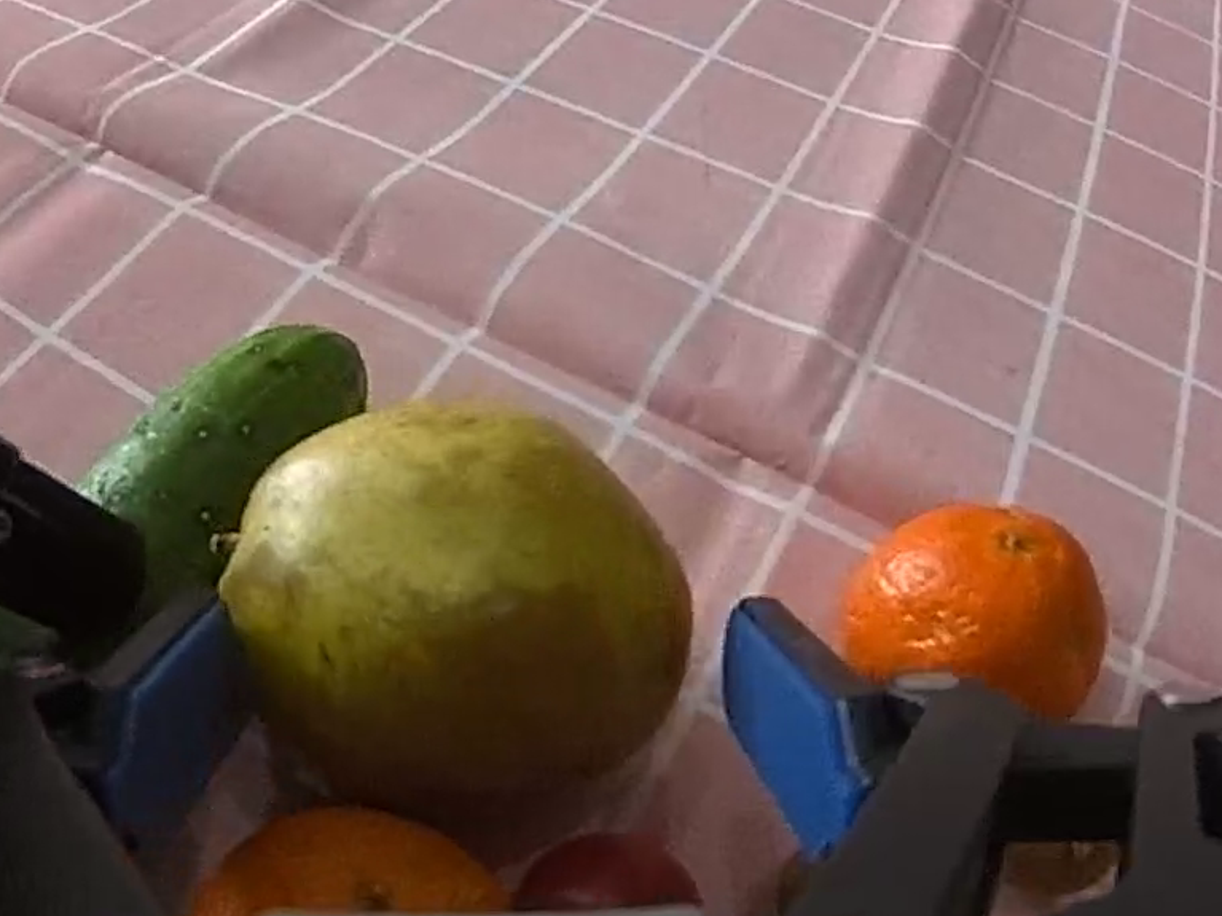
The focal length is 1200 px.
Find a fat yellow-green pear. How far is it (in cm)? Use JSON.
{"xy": [451, 601], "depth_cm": 13.0}
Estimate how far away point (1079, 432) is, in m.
0.243
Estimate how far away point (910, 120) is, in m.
0.313
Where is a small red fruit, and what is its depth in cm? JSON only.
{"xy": [583, 875], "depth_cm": 15.6}
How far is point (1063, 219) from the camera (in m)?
0.294
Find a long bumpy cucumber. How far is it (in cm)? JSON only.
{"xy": [185, 472], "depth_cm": 17.7}
